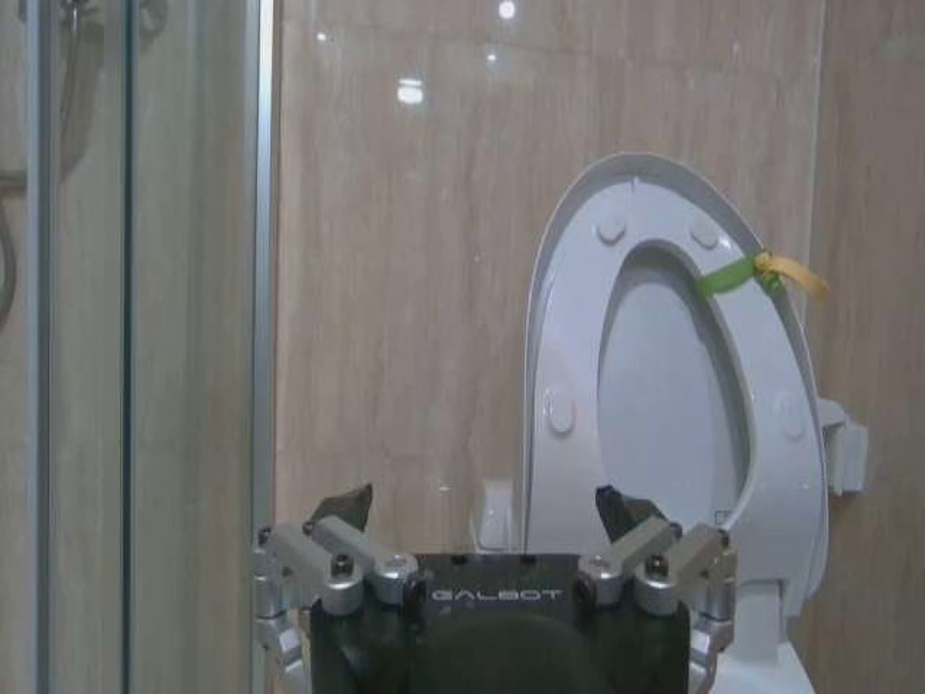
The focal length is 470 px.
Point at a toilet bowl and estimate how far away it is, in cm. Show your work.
Position in the image: (669, 393)
Edges: (525, 406), (821, 438)
Size in the image = √((821 − 525)² + (438 − 406)²) = 298 px
Real size ≈ 37.7 cm
Distance = focal length × real size ÷ size in the image = 470 × 37.7 ÷ 298 = 59.5 cm
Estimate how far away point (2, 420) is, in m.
0.814
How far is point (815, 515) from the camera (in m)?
0.579
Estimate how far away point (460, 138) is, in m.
0.880
